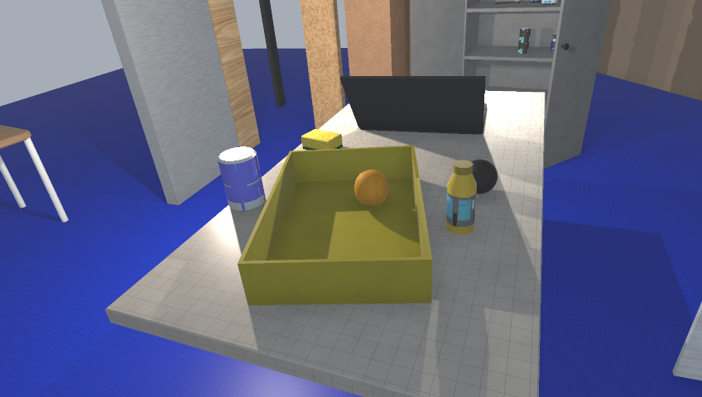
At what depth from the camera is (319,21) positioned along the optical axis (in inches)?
96.70

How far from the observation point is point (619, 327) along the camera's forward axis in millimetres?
1304

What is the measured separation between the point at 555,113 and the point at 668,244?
2.513ft

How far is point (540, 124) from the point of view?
1139 mm

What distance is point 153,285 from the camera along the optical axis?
0.68 metres

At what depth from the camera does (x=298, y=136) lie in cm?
290.3

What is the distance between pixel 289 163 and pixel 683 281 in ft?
4.58

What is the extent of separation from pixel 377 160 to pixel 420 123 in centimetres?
27.3

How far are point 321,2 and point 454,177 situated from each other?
202.0cm

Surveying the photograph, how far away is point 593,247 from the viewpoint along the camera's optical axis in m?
1.64

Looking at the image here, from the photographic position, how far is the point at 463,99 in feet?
3.29

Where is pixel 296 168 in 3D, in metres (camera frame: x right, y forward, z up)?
(-0.116, 0.930, 0.064)

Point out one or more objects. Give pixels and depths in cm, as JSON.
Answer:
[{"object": "can", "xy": [242, 179], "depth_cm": 82.3}, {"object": "laptop", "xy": [418, 103], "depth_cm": 105.2}, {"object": "bottle", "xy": [461, 198], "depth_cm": 70.3}, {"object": "ball", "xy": [484, 175], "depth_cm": 80.8}]

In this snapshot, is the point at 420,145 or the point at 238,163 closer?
the point at 238,163

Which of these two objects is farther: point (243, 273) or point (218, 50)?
point (218, 50)

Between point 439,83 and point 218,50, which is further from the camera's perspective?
point 218,50

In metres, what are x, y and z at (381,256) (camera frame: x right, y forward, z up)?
(0.048, 0.696, -0.093)

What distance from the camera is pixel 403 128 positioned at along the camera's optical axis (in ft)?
3.81
